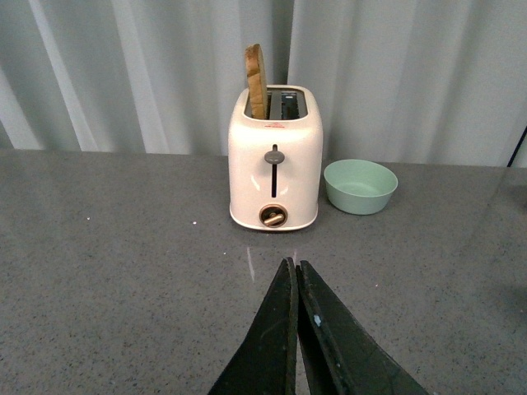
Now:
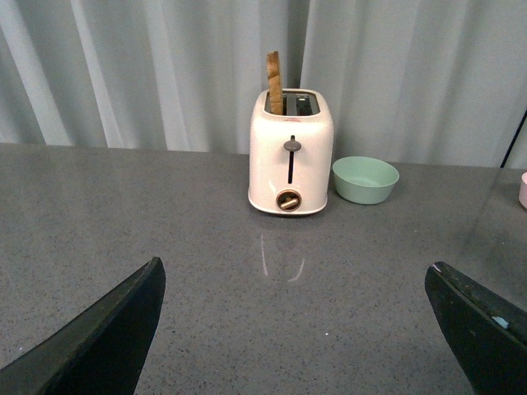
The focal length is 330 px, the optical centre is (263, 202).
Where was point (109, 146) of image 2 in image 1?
[81, 148]
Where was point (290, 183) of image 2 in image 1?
[274, 197]
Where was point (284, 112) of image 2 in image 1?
[267, 114]
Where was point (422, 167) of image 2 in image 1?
[423, 168]
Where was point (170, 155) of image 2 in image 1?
[147, 158]
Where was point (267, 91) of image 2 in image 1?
[247, 91]
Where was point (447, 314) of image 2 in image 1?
on the gripper
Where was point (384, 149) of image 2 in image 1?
[381, 148]
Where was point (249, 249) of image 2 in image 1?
[229, 274]
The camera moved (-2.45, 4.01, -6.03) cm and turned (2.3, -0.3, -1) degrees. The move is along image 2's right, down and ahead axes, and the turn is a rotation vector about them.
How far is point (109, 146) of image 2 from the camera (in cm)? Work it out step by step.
In image 1: (81, 148)
Lens distortion: small
With the camera's turn undone = (81, 148) rotated by (-2.3, 0.3, 1) degrees = (85, 159)
Disparity in x = 85 − 109 = -24 px
Pixels from centre = 85 − 263 = -178 px
Depth = (focal length × move right − pixels from centre × move ahead) ÷ disparity = (330 × (-2.45) − (-178) × (-6.03)) ÷ (-24) = (-808.5 − 1073.34) ÷ (-24) = -1881.84 ÷ (-24) = 78.4 cm
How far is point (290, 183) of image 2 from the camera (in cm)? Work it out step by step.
In image 1: (274, 197)
Lens distortion: small
With the camera's turn undone = (274, 197) rotated by (-2.3, 0.3, 1) degrees = (276, 210)
Disparity in y = 210 − 183 = 27 px
Pixels from centre = 210 − 202 = 8 px
Depth = (focal length × move down − pixels from centre × move ahead) ÷ disparity = (330 × 4.01 − 8 × (-6.03)) ÷ 27 = (1323.3 − (-48.24)) ÷ 27 = 1371.54 ÷ 27 = 50.8 cm
